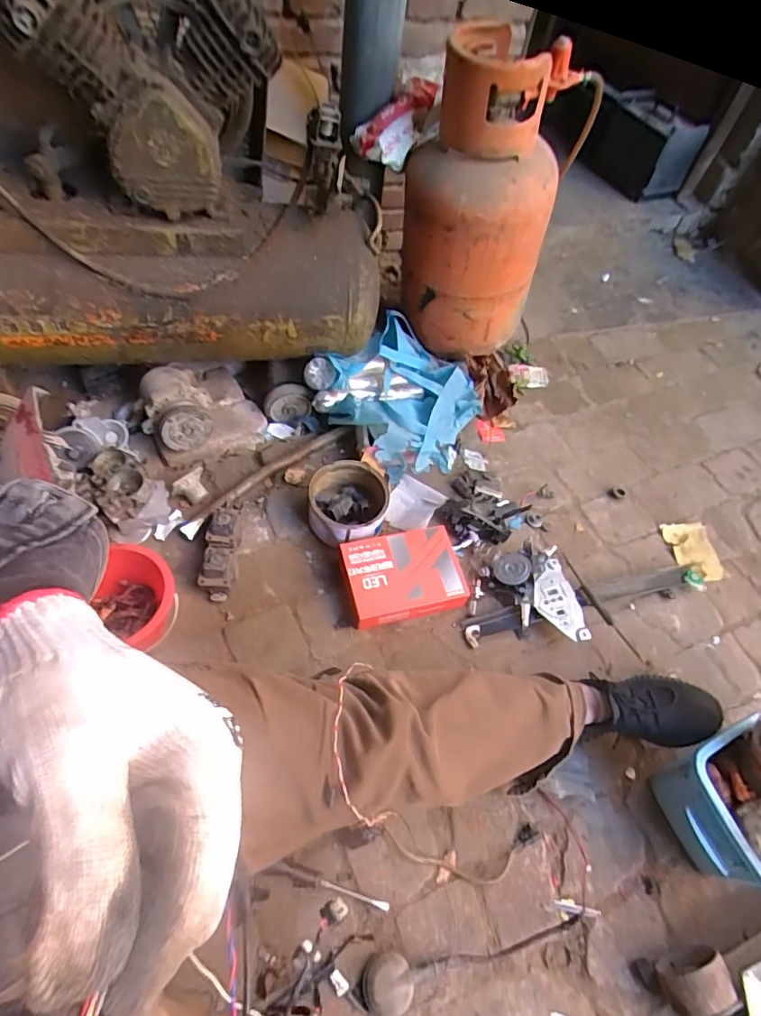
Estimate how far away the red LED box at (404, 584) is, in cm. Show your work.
Edge pixels: (347, 589), (460, 563)
Actual span ≈ 21.5 cm
Span in the image = √((460 - 347)² + (589 - 563)²) = 116 px
Focal length ≈ 520 px
Distance from the camera = focal length × actual span / span in the image = 520 × 21.5 / 116 = 96.4 cm
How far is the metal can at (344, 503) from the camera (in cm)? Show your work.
Edge pixels: (336, 461), (336, 547)
Actual span ≈ 16.8 cm
Span in the image = 547 - 461 = 86 px
Distance from the camera = focal length × actual span / span in the image = 520 × 16.8 / 86 = 101.6 cm
